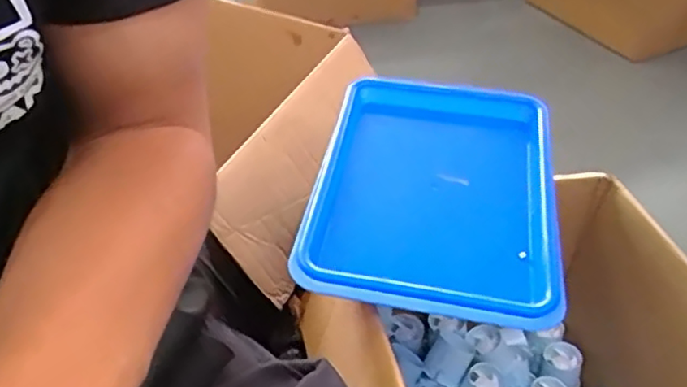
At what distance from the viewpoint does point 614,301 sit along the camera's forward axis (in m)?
0.81

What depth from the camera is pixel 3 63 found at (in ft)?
0.67

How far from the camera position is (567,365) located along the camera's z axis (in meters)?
0.91

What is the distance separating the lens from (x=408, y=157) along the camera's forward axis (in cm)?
80.8

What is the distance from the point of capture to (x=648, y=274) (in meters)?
0.74

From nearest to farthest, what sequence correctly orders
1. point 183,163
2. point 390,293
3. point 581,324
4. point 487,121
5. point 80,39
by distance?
point 80,39
point 183,163
point 390,293
point 487,121
point 581,324

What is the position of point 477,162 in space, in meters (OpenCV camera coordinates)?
(0.163, -0.038, 0.776)

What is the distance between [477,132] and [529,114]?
0.07 meters

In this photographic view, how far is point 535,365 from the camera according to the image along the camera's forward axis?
0.92 metres

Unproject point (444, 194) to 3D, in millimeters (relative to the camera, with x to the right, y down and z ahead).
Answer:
(120, 1, 755)

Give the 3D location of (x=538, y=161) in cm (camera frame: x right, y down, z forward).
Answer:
(22.3, -3.7, 72.5)

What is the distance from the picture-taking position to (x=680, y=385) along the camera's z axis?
0.74 m

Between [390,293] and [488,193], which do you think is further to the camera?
[488,193]

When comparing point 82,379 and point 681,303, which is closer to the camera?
point 82,379

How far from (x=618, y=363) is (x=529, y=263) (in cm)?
29.2

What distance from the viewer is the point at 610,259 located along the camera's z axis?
2.635ft

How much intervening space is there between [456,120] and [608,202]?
21.2 centimetres

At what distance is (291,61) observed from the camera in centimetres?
114.3

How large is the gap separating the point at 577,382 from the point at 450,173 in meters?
0.37

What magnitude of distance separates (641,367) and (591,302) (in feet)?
0.33

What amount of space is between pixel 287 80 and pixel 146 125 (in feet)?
2.88

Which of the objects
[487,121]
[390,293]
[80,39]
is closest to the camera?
[80,39]

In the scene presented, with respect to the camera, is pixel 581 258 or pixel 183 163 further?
pixel 581 258
